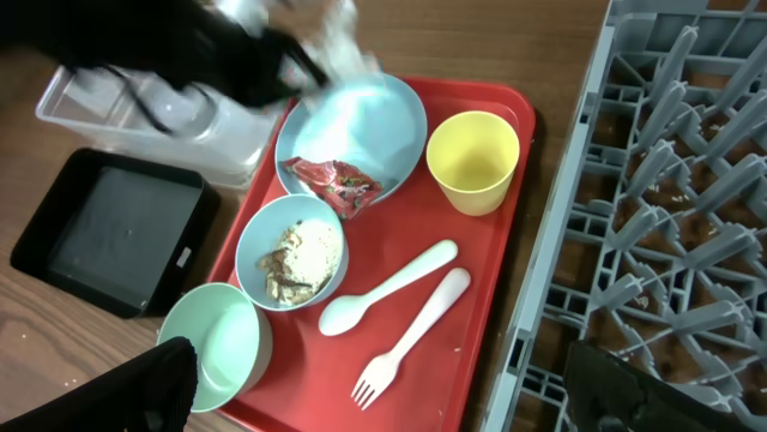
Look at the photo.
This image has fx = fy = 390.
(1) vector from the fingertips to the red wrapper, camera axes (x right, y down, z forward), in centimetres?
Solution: (-3.9, -6.6, 31.1)
